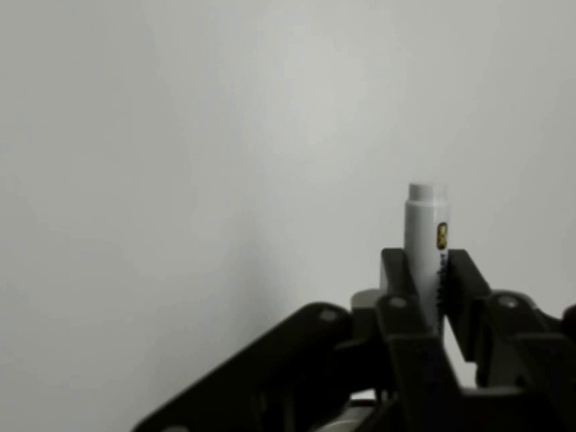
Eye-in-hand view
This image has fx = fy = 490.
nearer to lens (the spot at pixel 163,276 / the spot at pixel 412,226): the spot at pixel 412,226
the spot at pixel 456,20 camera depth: 39.3 cm
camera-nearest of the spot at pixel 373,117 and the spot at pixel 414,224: the spot at pixel 414,224
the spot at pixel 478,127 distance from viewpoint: 35.7 cm
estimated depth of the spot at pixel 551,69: 38.4 cm
